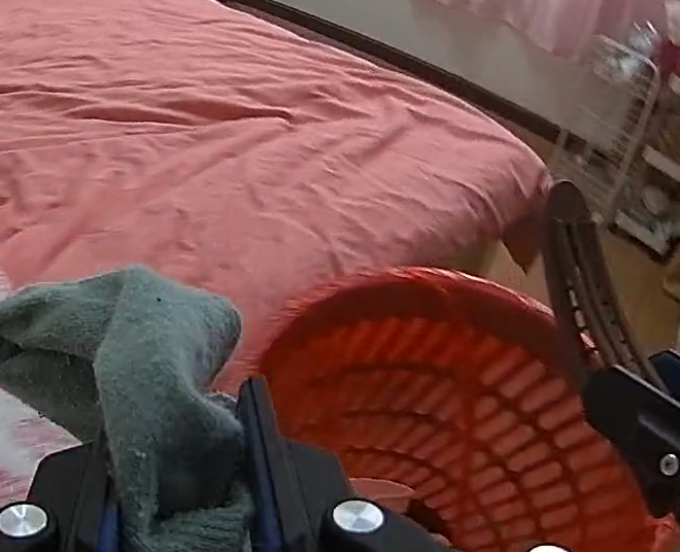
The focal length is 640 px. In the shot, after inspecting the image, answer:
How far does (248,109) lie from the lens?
112.0 centimetres

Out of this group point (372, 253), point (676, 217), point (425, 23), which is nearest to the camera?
point (372, 253)

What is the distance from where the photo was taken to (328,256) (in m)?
0.82

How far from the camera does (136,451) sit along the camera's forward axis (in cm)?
8.9

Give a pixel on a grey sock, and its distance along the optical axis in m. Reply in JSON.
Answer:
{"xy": [138, 394], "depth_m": 0.094}

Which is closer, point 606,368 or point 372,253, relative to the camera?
point 606,368

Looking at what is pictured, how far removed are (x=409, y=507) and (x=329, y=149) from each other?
65.0 centimetres

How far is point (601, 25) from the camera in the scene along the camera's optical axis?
6.697 ft

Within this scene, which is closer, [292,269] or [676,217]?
[292,269]

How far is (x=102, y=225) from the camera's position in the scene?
0.78 m

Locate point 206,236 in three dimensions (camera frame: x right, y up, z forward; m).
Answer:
(-0.167, 0.050, 0.788)

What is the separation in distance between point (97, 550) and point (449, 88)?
2.75 metres

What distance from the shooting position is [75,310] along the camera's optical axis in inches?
4.21

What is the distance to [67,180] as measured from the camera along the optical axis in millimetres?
851

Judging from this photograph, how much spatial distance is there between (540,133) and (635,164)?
56.7cm

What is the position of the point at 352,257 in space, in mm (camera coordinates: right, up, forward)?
(17, 23, 838)

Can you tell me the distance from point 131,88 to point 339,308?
91.2 cm

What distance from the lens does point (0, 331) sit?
4.24 inches
